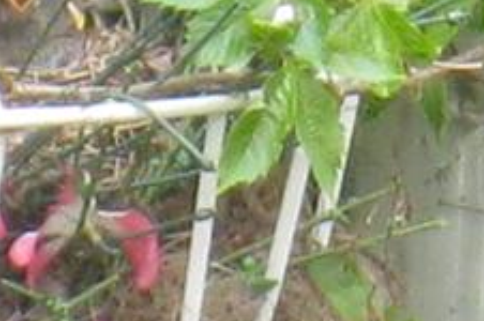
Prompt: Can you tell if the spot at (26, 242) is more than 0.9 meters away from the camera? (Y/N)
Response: Y.

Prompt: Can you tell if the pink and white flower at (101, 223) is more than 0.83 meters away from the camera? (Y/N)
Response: Y.

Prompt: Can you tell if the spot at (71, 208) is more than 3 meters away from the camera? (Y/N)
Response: N.

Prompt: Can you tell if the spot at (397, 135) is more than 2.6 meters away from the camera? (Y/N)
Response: N.

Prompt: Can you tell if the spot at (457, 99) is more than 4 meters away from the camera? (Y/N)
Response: N.

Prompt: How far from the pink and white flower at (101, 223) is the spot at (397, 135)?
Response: It's about 0.256 meters.

